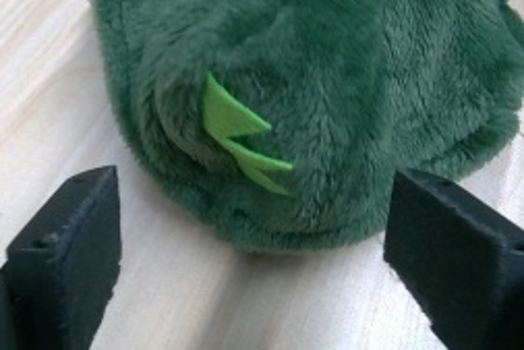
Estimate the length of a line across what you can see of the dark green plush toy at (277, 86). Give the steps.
Physical span ≈ 12.3 cm
Edge pixels: (110, 86), (522, 86)
Apparent span = 522 − 110 = 412 px
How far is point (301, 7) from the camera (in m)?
0.113
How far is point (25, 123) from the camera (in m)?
0.185
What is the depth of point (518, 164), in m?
0.183
